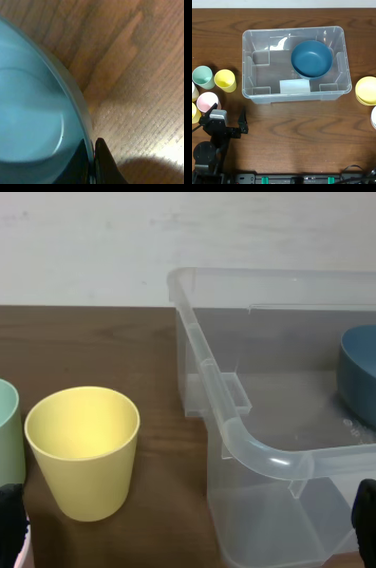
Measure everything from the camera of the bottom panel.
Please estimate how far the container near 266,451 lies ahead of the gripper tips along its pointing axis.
About 5.6 cm, forward only.
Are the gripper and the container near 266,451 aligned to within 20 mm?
No.
